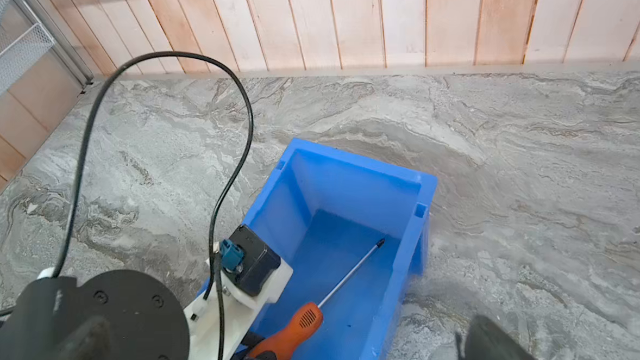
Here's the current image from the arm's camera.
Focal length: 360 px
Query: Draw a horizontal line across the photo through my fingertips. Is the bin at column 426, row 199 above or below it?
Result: above
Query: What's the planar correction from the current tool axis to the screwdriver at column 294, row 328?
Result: 0.9 centimeters right, 20.1 centimeters down
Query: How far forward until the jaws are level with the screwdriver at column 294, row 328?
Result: 14.8 centimeters
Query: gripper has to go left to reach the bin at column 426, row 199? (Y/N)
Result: N
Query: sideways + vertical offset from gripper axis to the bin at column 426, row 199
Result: 12.3 centimeters right, 10.5 centimeters down
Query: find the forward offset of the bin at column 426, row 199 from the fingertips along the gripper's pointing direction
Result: 19.1 centimeters
